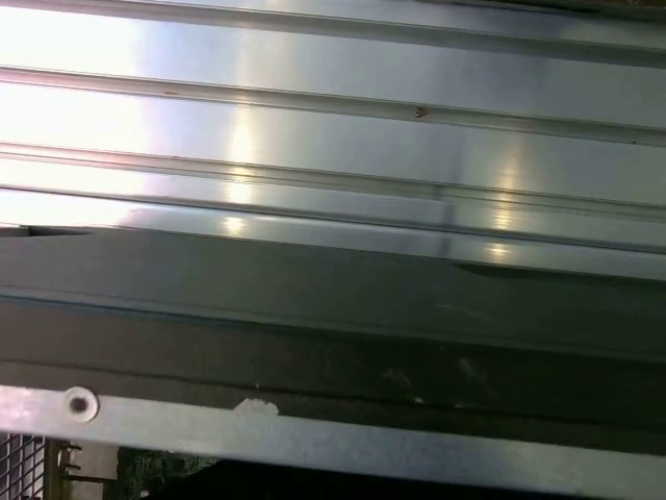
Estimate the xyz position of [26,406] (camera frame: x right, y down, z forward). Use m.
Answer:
(-0.039, 0.020, 0.053)

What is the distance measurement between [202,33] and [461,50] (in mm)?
136

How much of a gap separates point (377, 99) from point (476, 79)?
2.09 inches

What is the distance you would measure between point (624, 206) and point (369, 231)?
0.140 meters

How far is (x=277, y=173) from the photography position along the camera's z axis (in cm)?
22.4

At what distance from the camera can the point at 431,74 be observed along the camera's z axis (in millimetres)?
216

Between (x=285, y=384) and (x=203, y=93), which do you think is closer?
(x=285, y=384)

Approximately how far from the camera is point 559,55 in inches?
8.45

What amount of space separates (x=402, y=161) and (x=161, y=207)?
13.3cm

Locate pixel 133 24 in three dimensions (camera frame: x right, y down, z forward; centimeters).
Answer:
(-10.3, -12.1, 21.4)

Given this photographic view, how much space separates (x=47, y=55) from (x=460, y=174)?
22.8 cm

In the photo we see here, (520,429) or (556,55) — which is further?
(556,55)

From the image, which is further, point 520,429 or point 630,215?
point 630,215

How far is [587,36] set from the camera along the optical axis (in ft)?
0.698

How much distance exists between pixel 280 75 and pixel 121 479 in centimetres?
21.6

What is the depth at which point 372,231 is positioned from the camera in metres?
0.227

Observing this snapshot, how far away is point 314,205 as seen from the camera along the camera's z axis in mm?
225

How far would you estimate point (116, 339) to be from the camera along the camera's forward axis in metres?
0.051

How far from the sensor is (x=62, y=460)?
0.589ft

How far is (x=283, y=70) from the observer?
0.216m

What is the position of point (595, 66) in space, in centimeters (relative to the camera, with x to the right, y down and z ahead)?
(14.0, -9.9, 21.5)
